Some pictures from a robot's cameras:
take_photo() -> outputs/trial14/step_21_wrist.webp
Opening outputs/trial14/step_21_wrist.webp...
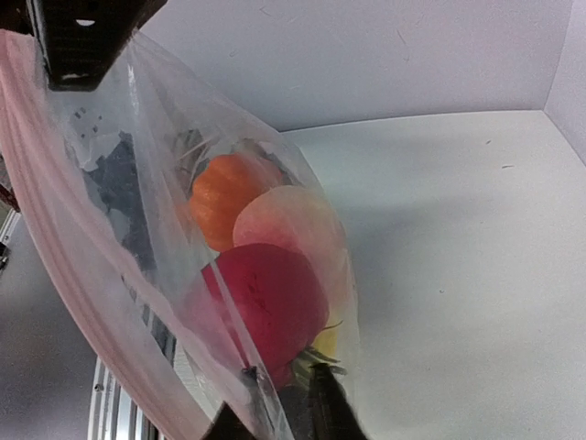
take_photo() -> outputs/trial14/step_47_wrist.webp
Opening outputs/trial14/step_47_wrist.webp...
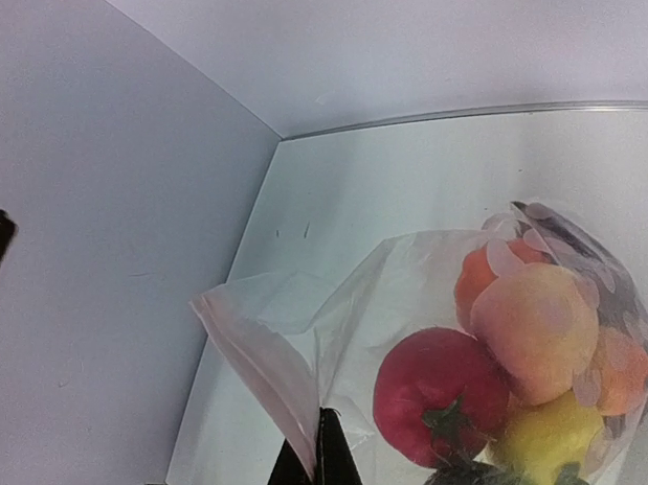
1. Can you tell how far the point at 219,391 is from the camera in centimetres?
53.6
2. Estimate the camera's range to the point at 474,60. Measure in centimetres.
38.7
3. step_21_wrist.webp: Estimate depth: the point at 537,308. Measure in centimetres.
29.0
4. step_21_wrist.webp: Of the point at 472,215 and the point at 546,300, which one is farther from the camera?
point at 472,215
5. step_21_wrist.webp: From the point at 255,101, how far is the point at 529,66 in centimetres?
54.5
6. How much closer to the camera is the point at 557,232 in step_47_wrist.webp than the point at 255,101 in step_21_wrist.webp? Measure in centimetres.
21.2
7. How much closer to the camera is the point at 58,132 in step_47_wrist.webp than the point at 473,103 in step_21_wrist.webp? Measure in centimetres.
11.7
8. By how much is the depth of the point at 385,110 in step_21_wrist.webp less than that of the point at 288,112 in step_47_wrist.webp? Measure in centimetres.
8.4
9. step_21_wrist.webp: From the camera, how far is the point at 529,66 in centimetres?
43.5
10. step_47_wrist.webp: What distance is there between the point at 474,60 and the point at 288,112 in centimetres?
35.4
